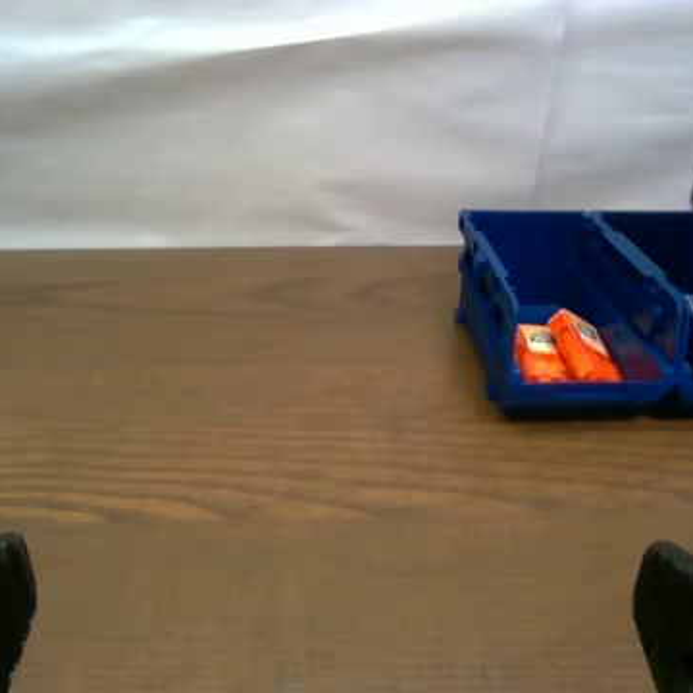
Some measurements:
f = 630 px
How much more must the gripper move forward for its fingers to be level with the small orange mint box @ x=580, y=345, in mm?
294mm.
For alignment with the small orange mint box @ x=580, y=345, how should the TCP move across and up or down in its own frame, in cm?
14.6cm right and 10.2cm down.
